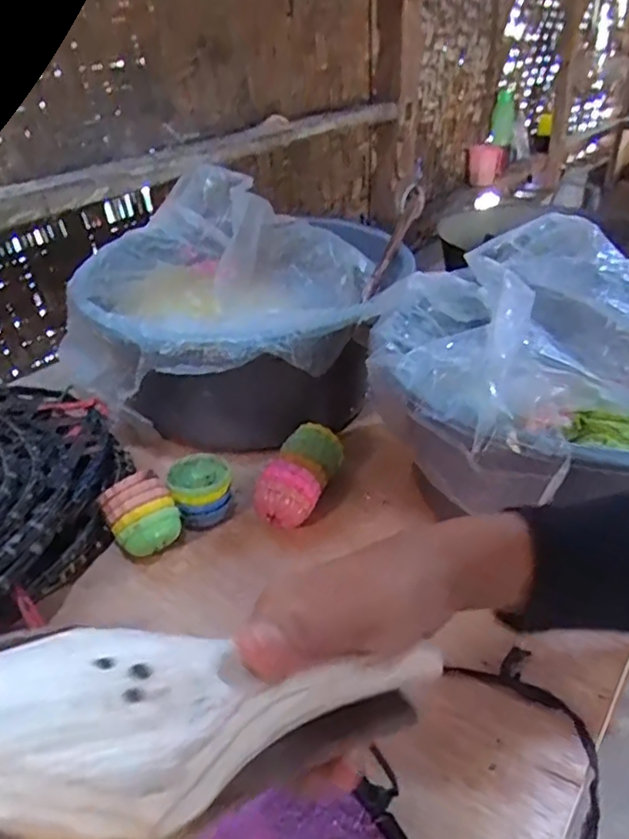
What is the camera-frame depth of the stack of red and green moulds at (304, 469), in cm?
63.7
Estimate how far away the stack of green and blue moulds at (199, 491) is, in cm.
62.4
